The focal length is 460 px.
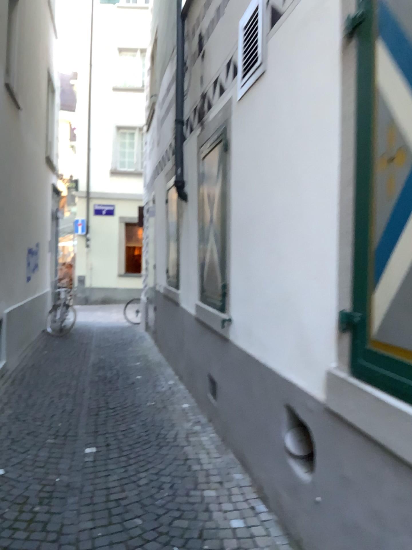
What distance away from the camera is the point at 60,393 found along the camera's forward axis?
186 inches

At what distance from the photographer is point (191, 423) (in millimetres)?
3930

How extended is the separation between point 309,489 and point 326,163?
148 centimetres

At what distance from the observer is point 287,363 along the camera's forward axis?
2.40 meters

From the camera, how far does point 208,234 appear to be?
4.25m

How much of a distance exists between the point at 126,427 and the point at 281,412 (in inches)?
72.3

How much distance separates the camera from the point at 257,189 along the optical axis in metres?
2.89

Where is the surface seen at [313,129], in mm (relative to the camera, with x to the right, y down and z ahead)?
(493, -638, 2098)

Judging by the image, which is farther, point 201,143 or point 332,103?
point 201,143

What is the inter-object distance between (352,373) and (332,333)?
22 cm

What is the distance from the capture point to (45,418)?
4.00 m

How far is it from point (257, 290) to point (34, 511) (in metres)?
1.79

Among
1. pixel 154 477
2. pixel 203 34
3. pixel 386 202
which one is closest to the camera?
pixel 386 202

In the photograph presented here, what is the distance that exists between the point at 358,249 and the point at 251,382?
1.51 metres

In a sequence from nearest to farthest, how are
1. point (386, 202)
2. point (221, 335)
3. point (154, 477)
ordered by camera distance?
1. point (386, 202)
2. point (154, 477)
3. point (221, 335)

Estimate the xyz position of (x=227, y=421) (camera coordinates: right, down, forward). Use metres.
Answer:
(0.17, 1.17, 3.55)

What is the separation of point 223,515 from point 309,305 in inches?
50.1

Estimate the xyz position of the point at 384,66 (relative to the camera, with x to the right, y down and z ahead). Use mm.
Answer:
(602, -679, 1547)

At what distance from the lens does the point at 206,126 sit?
4.24 m

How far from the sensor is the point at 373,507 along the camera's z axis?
5.21 ft

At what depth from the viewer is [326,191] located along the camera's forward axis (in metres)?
1.98

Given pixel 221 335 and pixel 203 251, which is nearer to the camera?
pixel 221 335

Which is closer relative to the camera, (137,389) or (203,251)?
(203,251)
